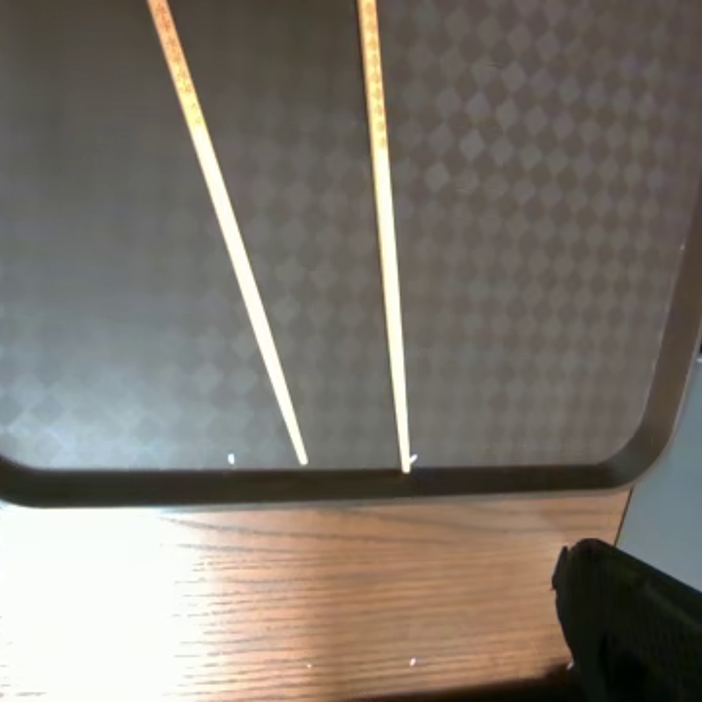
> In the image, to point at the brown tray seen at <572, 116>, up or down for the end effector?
up
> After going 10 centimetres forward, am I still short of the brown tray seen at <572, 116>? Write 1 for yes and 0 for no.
1
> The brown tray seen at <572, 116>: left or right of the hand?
right
